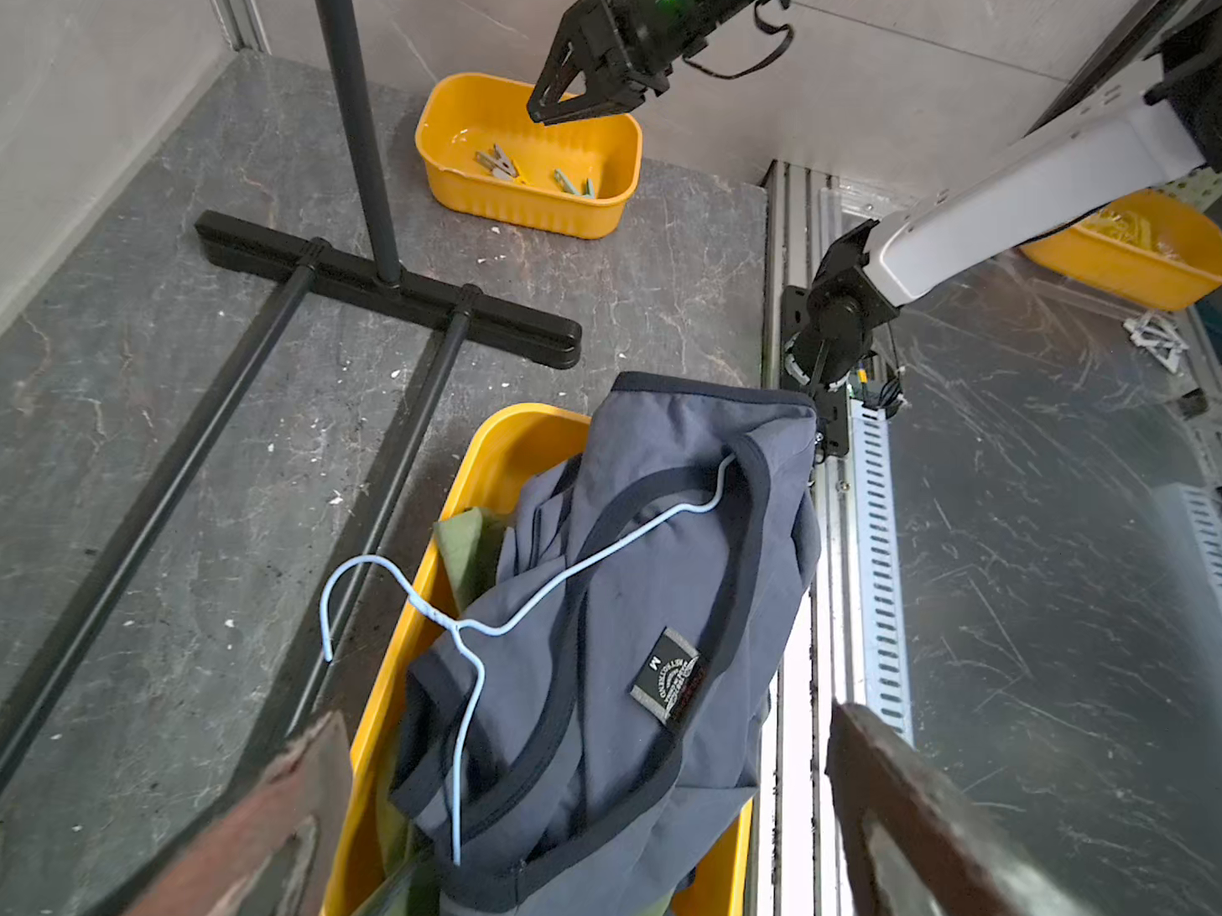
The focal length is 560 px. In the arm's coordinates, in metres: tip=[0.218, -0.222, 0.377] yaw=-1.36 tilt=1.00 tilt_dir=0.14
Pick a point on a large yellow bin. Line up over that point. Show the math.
Large yellow bin: pixel (529, 438)
Spot straight below the gripper: (535, 767)
Gap right in the picture ≈ -0.014 m
Gap up in the picture ≈ 0.232 m
Picture right, in the arm's axes = (cos(yaw), sin(yaw)) = (cos(-1.36), sin(-1.36)) = (0.209, -0.978)
Picture up, in the arm's axes = (-sin(yaw), cos(yaw)) = (0.978, 0.209)
Move = gap right × picture right + gap up × picture up = -0.014 × (0.209, -0.978) + 0.232 × (0.978, 0.209) = (0.224, 0.062) m
New position = tip + move = (0.218, -0.222) + (0.224, 0.062) = (0.442, -0.160) m
Distance to move = √(0.224² + 0.062²) = 0.232 m
Already lined up (within 0.02 m)? 0.232 ≥ 0.02, so no
